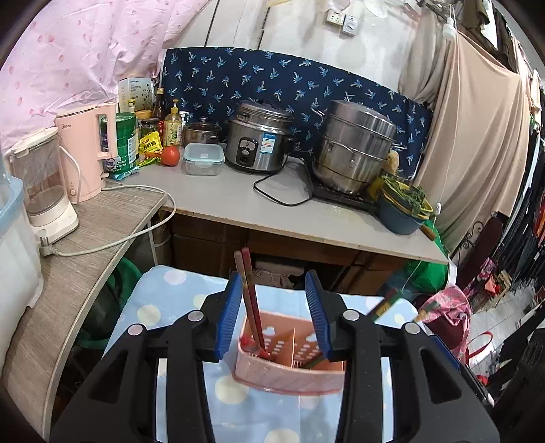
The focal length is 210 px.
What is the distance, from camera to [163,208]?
505mm

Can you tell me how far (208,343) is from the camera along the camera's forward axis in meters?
0.066

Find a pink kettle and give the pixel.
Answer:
(85,150)

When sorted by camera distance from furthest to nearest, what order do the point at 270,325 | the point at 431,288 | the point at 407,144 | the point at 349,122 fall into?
the point at 407,144
the point at 431,288
the point at 349,122
the point at 270,325

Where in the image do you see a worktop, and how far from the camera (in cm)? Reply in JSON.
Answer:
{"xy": [273, 208], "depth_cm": 62.8}

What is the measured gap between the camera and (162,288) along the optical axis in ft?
1.181

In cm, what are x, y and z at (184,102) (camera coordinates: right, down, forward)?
(-46.1, -61.7, 89.3)

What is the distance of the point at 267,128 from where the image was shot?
2.287ft

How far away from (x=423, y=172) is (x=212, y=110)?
1.154 metres

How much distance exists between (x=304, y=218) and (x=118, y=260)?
50.6cm

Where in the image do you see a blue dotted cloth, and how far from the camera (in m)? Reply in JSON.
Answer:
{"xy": [153, 307], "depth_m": 0.320}

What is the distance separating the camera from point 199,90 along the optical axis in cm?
85.3

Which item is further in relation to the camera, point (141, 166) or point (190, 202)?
point (141, 166)

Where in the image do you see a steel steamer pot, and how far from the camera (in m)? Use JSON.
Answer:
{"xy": [354, 147], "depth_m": 0.636}

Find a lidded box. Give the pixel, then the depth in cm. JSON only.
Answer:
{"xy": [203, 159], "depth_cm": 65.3}

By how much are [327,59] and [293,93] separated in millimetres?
308

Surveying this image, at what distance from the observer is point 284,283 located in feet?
3.768

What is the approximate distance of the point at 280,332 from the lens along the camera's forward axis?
241mm

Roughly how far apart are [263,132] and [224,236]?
394 mm

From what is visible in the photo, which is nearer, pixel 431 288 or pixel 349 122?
pixel 349 122

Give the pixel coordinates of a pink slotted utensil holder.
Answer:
(290, 361)

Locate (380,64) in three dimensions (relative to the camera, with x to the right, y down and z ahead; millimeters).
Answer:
(601, -873, 804)

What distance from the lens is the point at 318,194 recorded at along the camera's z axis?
737 millimetres
